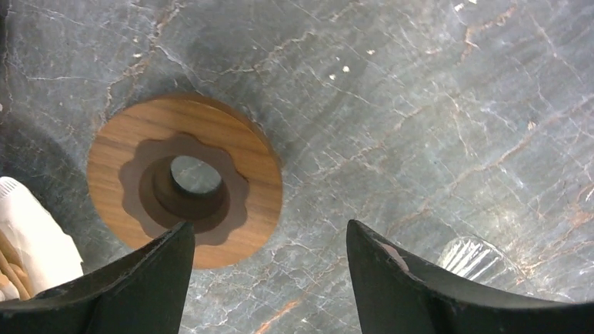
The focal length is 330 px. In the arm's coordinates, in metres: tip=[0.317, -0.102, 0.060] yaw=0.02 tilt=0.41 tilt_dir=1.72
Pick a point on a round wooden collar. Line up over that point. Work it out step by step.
Round wooden collar: at (173, 126)
Where the gripper would land: (271, 201)
Error right in the image ≈ -0.044 m
Error up in the image ≈ 0.039 m
Image right, in the arm's axes = (cos(yaw), sin(yaw)) = (cos(0.02), sin(0.02)) = (1.000, 0.020)
Image up, in the arm's axes = (-sin(yaw), cos(yaw)) = (-0.020, 1.000)
Move = error right · image right + error up · image up = -0.044 · (1.000, 0.020) + 0.039 · (-0.020, 1.000) = (-0.045, 0.038) m
New position = tip + move = (0.317, -0.102) + (-0.045, 0.038) = (0.272, -0.064) m
Distance to move = √((-0.045)² + 0.038²) = 0.059 m
Lined up to begin with (within 0.02 m)? 0.059 ≥ 0.02, so no
